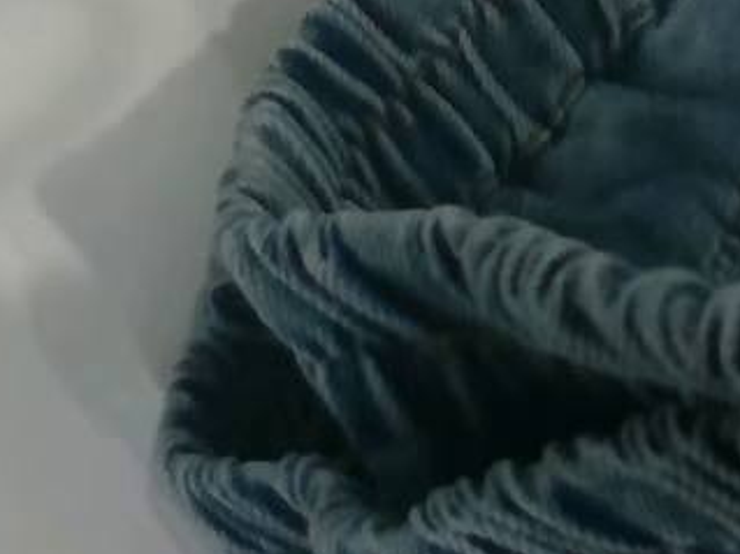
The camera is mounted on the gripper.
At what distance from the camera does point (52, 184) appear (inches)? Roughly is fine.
9 inches

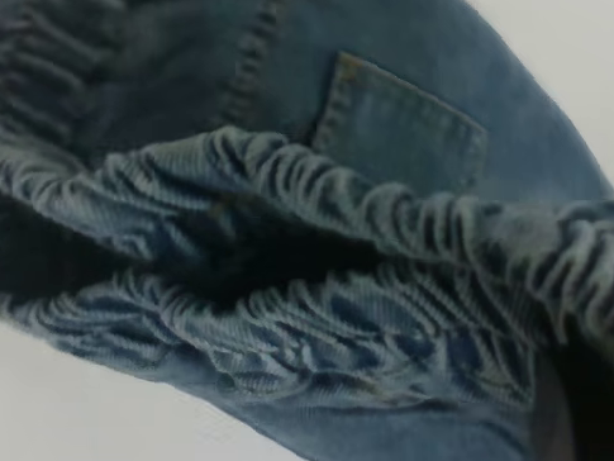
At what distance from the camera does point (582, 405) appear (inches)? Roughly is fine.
4 inches

